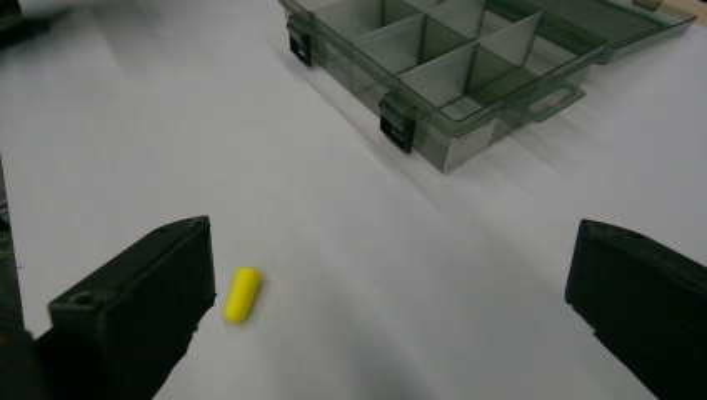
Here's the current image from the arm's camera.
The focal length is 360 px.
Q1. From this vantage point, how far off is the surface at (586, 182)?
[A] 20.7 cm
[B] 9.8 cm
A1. A

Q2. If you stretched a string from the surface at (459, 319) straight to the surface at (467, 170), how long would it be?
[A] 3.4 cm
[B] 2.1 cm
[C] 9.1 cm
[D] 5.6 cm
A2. C

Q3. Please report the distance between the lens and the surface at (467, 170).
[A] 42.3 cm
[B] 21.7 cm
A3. B

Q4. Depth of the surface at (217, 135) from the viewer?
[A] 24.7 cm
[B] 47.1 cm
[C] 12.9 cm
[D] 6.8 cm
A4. A

